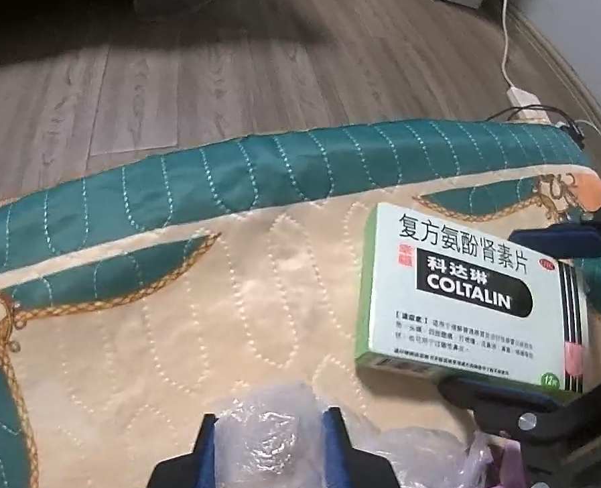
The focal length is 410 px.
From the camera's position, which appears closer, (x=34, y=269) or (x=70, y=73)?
(x=34, y=269)

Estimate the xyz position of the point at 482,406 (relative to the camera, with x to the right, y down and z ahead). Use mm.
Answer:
(72, 60, 141)

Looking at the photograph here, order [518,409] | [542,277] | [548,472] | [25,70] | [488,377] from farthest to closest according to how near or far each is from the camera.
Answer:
1. [25,70]
2. [542,277]
3. [488,377]
4. [518,409]
5. [548,472]

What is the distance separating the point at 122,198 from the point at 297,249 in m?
0.08

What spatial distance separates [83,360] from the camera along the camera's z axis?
0.14 meters

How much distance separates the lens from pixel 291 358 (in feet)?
0.53

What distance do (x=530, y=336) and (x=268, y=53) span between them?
0.62 metres

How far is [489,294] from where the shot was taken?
0.17 metres

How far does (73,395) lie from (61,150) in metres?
0.45

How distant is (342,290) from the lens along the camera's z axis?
178 mm

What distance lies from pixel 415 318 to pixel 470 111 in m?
0.64

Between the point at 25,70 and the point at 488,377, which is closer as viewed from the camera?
the point at 488,377

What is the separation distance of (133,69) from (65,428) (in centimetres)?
59.4

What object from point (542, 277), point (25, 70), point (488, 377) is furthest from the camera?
point (25, 70)

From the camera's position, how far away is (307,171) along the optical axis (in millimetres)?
193

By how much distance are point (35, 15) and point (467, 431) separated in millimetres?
986

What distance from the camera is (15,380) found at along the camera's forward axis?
130 mm

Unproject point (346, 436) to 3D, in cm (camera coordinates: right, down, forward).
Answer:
(1.2, 4.9, 9.8)

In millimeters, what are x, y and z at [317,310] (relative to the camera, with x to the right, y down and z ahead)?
(7, 28, 172)

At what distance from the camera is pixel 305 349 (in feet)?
0.54

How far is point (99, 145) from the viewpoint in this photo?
0.49 m

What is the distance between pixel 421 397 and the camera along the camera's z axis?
16.3 cm

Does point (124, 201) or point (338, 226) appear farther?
point (338, 226)
